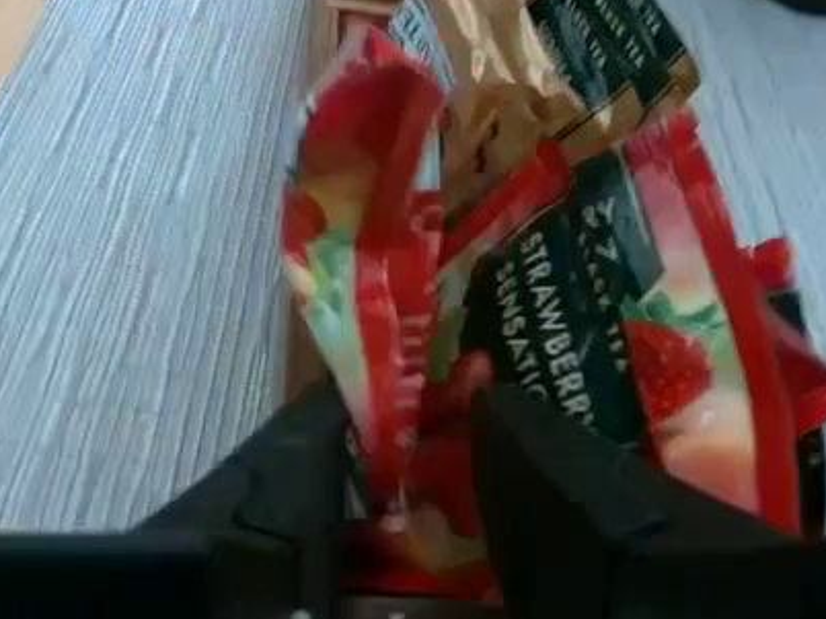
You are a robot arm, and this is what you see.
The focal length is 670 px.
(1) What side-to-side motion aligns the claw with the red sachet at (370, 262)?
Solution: 0.6 centimetres to the left.
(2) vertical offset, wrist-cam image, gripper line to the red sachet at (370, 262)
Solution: 2.2 centimetres up.
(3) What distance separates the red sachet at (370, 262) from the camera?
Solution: Approximately 10.3 centimetres.
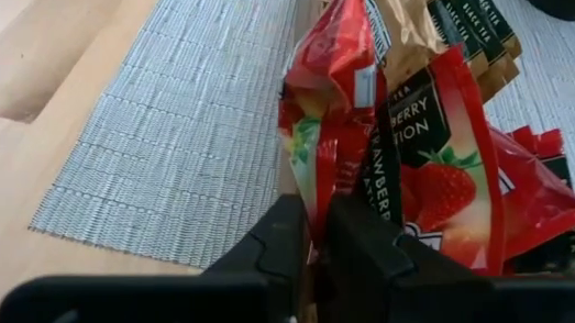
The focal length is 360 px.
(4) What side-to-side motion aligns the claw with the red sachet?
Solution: 0.3 centimetres to the right.
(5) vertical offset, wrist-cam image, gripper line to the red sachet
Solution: 3.5 centimetres up.
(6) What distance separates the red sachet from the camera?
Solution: Approximately 10.0 centimetres.
